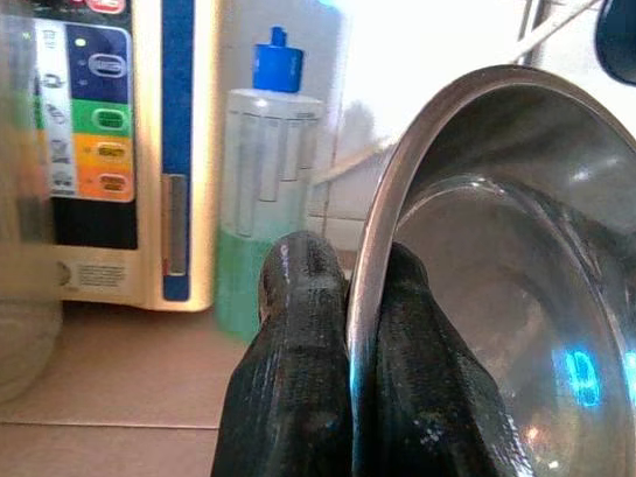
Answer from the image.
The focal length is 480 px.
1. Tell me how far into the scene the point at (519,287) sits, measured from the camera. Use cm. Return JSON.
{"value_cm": 17.5}
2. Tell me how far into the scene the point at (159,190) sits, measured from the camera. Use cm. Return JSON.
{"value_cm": 28.3}
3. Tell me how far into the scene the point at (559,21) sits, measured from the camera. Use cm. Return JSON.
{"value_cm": 35.2}
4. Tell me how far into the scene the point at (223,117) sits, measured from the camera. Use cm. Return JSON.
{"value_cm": 27.8}
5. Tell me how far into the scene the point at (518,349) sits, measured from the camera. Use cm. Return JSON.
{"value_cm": 17.3}
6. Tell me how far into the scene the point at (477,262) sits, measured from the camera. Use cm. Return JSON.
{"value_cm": 16.5}
